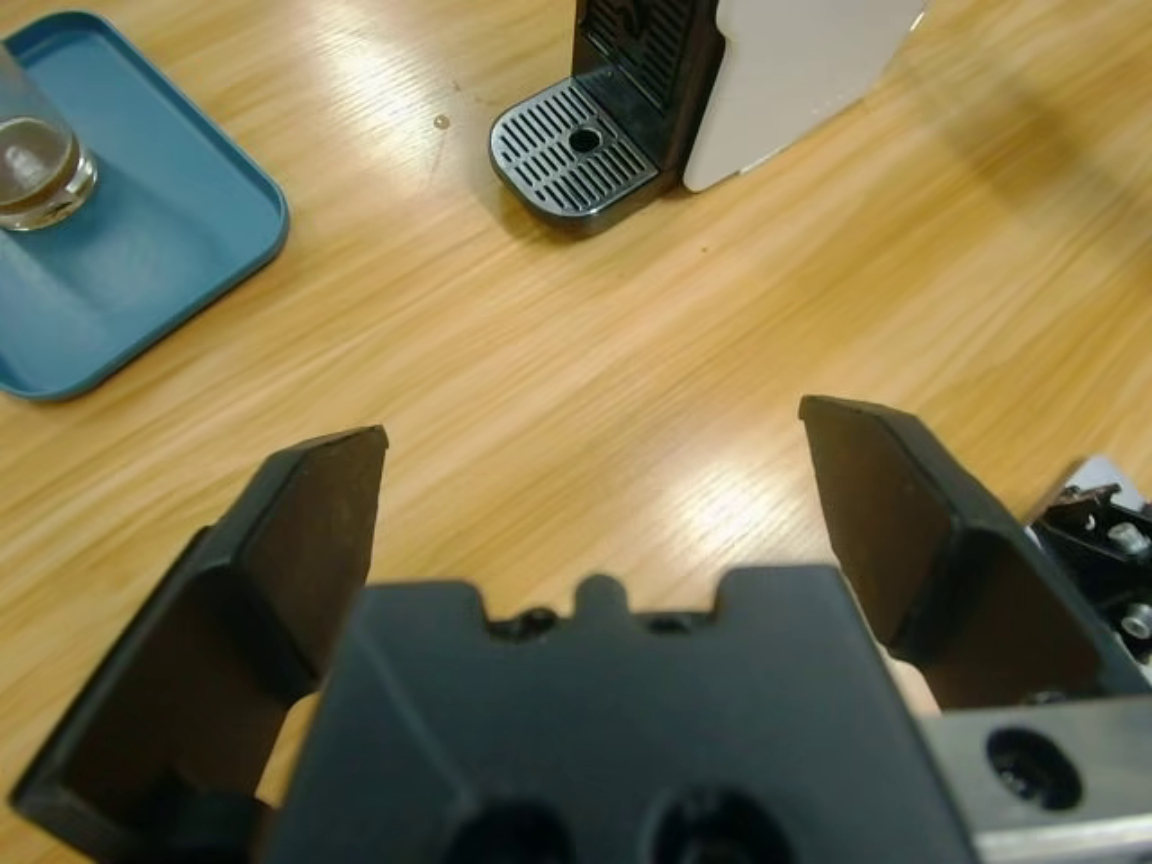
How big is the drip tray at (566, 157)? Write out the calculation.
Physical span ≈ 8.2 cm
Edges: (517, 105), (610, 206)
Span in pixels = sqrt((610 - 517)^2 + (206 - 105)^2) = 137 px
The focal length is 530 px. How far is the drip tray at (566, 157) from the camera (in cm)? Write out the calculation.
Distance = focal length * physical span / span in pixels = 530 * 8.2 / 137 = 31.7 cm
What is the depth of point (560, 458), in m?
0.285
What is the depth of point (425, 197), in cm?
31.5
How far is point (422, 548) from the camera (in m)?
0.266
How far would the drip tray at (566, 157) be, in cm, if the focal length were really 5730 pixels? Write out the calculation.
Distance = focal length * physical span / span in pixels = 5730 * 8.2 / 137 = 343.0 cm
